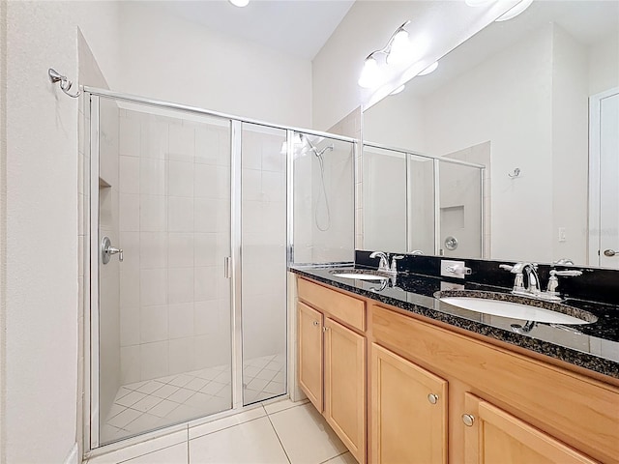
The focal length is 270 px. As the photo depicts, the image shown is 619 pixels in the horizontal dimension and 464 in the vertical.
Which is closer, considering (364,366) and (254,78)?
(364,366)

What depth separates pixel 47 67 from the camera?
40.9 inches

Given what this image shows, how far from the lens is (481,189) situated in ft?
4.35

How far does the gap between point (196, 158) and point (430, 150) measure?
1.68m

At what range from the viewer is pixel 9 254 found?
815 mm

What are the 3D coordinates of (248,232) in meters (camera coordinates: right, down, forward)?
(-0.43, 0.00, 1.90)

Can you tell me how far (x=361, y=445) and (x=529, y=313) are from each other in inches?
33.4

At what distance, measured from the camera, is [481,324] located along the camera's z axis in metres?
0.67

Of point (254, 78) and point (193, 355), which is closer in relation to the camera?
point (193, 355)

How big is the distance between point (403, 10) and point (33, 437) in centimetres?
271

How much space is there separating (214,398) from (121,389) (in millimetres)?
600

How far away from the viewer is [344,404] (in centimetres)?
128

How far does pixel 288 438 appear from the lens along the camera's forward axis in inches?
58.6

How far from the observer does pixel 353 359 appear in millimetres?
1224

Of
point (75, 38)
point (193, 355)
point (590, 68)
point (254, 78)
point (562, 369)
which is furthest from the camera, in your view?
point (254, 78)

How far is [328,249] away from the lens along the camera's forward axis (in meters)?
2.24

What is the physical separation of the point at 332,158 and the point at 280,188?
564mm

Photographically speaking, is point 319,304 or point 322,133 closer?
point 319,304

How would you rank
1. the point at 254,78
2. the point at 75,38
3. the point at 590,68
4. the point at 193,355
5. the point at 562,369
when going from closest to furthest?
the point at 562,369 < the point at 590,68 < the point at 75,38 < the point at 193,355 < the point at 254,78

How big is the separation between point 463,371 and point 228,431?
1423mm

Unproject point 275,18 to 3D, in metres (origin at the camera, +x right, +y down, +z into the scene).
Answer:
(-0.29, -1.80, 2.30)

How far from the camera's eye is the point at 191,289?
210 centimetres

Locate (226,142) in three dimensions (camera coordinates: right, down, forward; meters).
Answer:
(-0.59, -0.64, 1.94)
